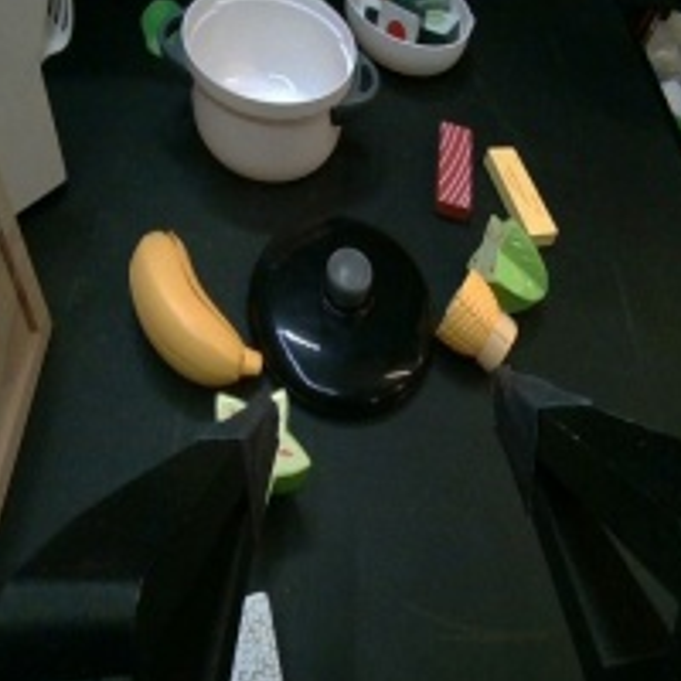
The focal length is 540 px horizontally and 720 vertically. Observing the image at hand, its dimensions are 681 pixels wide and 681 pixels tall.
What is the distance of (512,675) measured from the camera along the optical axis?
225mm

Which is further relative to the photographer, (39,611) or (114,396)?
(114,396)

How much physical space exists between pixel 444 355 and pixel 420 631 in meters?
0.113

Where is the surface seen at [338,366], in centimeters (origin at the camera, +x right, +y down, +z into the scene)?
(0.0, 0.9, 26.8)

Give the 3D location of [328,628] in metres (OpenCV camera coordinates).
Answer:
(-0.005, 0.090, 0.225)

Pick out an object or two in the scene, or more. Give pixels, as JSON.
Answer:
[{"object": "black round lid", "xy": [355, 318]}]

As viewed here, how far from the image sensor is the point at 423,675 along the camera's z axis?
0.222 m

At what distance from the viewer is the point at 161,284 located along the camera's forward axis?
26.0 cm

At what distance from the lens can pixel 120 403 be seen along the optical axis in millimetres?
257

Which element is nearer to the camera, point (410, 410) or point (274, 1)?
point (410, 410)

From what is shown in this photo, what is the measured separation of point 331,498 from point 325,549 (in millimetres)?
19

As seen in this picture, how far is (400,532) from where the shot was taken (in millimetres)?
247

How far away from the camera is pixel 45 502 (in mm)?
233

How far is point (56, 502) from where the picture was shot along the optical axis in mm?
233

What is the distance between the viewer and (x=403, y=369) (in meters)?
0.275

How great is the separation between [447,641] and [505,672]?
2.6cm

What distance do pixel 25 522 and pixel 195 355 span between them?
84mm

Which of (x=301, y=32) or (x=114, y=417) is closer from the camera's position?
(x=114, y=417)
